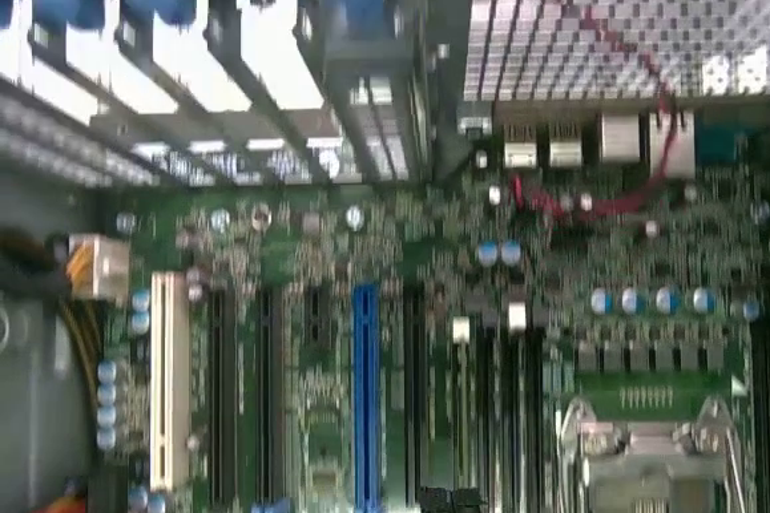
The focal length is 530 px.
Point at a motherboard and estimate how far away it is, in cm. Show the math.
Location: (326, 352)
Endpoints: (99, 398), (750, 383)
Span in the image = √((750 - 99)² + (398 - 383)²) = 651 px
True span ≈ 27.1 cm
Distance = focal length · true span / span in the image = 530 · 27.1 / 651 = 22.1 cm
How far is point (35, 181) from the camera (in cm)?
19.8
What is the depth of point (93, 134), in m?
0.165
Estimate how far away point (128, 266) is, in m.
0.224
